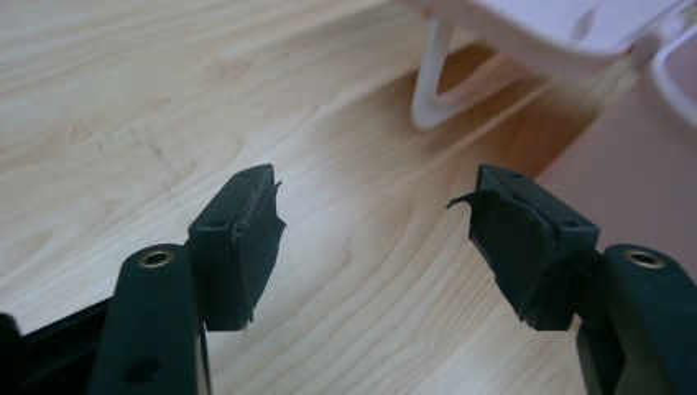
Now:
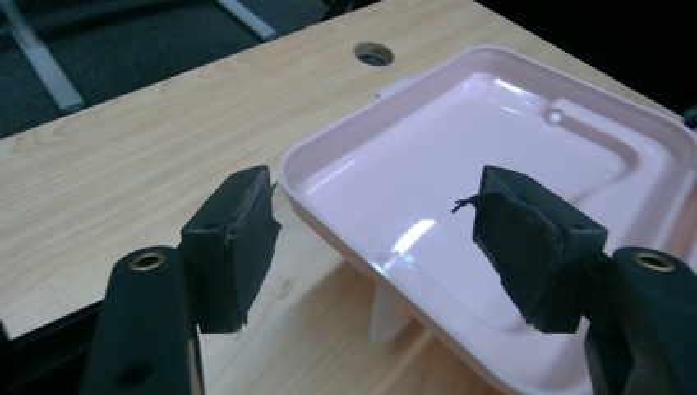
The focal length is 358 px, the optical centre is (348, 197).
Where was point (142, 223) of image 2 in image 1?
[203, 35]
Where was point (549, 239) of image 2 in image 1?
on the gripper
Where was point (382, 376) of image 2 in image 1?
[415, 168]
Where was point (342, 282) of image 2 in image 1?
[382, 100]
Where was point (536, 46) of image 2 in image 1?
out of view
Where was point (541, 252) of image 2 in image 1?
on the gripper
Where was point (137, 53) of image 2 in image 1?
out of view
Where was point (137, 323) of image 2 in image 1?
on the gripper
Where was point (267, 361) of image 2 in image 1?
[313, 144]
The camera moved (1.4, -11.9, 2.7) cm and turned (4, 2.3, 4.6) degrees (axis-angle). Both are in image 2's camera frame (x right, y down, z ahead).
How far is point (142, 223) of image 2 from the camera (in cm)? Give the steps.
In image 1: (203, 35)
Lens distortion: small
Without the rotation = (203, 35) rotated by (-4, -2.3, -4.6) degrees = (179, 74)
Shift in y = 74 − 223 = -149 px
Pixels from centre = 74 − 197 = -123 px
Depth = (focal length × move down − pixels from centre × move ahead) ÷ shift = (358 × (-11.9) − (-123) × 2.7) ÷ (-149) = (-4260.2 − (-332.1)) ÷ (-149) = -3928.1 ÷ (-149) = 26.4 cm
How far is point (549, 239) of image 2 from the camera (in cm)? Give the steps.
In image 1: it moves with the camera, so can't triangulate
Depth ≈ 7.6 cm
